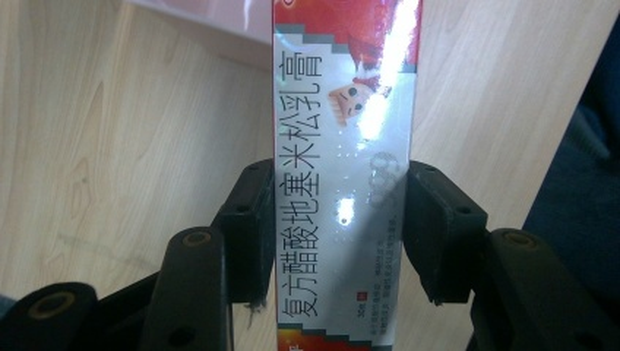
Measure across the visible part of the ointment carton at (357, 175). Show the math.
Physical size ≈ 3.8 cm
Edge pixels: (275, 175), (405, 175)
Size in the image = 405 - 275 = 130 px
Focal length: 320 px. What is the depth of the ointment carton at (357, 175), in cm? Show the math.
Depth = focal length × physical size / size in the image = 320 × 3.8 / 130 = 9.4 cm
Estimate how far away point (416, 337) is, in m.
0.300
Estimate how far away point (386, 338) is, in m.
0.103
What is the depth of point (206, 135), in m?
0.287
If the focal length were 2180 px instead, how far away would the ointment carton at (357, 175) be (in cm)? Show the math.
Depth = focal length × physical size / size in the image = 2180 × 3.8 / 130 = 63.7 cm
